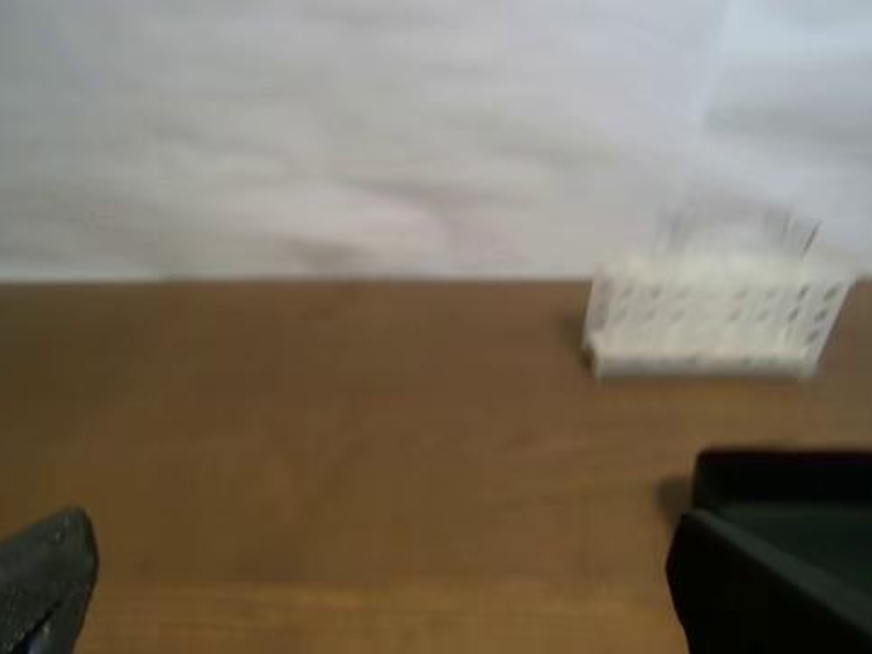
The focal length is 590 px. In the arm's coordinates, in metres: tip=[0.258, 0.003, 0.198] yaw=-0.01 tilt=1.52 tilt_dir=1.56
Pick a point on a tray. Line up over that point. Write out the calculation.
Tray: pixel (845, 500)
Going straight down, the gripper lands: below the image
Error right in the image: about 0.268 m
Error up in the image: about 0.207 m
Image right, in the arm's axes = (cos(yaw), sin(yaw)) = (cos(-0.01), sin(-0.01)) = (1.000, -0.010)
Image up, in the arm's axes = (-sin(yaw), cos(yaw)) = (0.010, 1.000)
Move = error right * image right + error up * image up = 0.268 * (1.000, -0.010) + 0.207 * (0.010, 1.000) = (0.270, 0.204) m
Target = tip + move = (0.258, 0.003) + (0.270, 0.204) = (0.528, 0.207) m
Distance to move = sqrt(0.270^2 + 0.204^2) = 0.338 m
Already lined up (within 0.02 m)? 0.338 >= 0.02, so no
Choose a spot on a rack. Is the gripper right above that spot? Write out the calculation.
Rack: pixel (716, 313)
Going straight down, the gripper lands: below the image
Error right in the image: about 0.239 m
Error up in the image: about 0.349 m
Image right, in the arm's axes = (cos(yaw), sin(yaw)) = (cos(-0.01), sin(-0.01)) = (1.000, -0.010)
Image up, in the arm's axes = (-sin(yaw), cos(yaw)) = (0.010, 1.000)
Move = error right * image right + error up * image up = 0.239 * (1.000, -0.010) + 0.349 * (0.010, 1.000) = (0.242, 0.347) m
Target = tip + move = (0.258, 0.003) + (0.242, 0.347) = (0.500, 0.350) m
Distance to move = sqrt(0.242^2 + 0.347^2) = 0.423 m
Lined up (within 0.02 m)? 0.423 >= 0.02, so no
